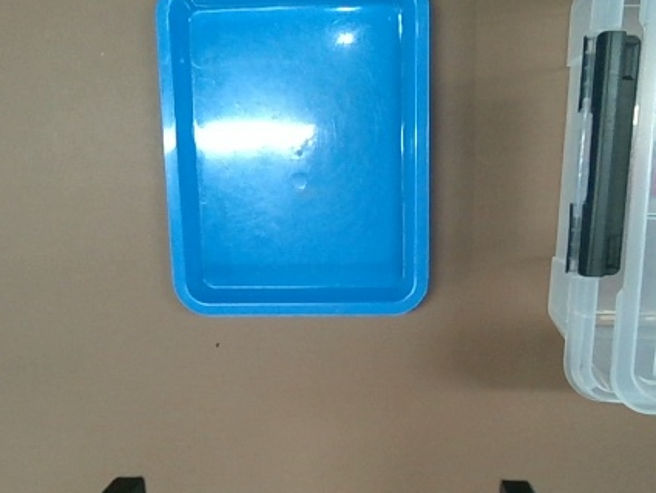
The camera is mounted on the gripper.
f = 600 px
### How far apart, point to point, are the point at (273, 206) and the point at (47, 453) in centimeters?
~39.2 centimetres

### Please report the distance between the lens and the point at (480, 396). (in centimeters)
~63.6 centimetres

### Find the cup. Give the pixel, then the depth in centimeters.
I'd need a view that shows the cup, and this one doesn't.

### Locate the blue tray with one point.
(297, 297)

